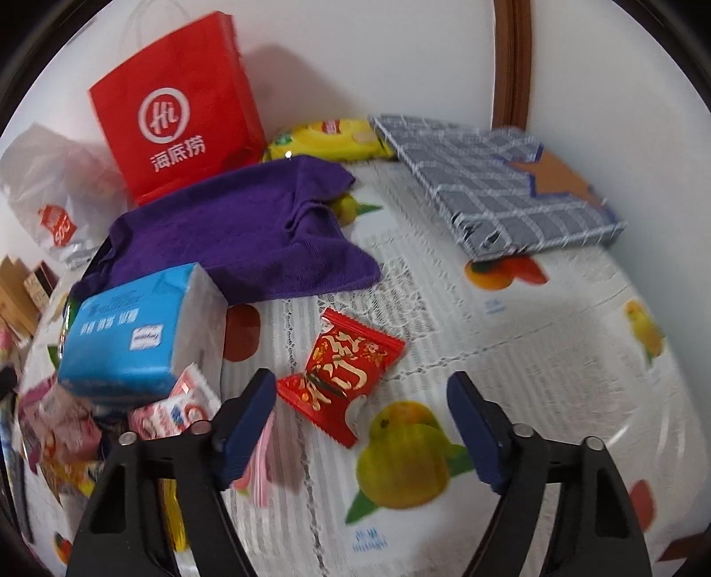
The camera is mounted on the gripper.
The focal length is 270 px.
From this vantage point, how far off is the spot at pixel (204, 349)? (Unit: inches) 6.0
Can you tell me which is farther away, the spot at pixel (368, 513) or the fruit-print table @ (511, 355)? fruit-print table @ (511, 355)
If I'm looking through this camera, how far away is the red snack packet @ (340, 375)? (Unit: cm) 14.2
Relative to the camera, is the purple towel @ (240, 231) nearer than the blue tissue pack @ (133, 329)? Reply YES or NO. NO
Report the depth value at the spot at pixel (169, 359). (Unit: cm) 11.7
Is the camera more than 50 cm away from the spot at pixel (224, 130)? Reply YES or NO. NO
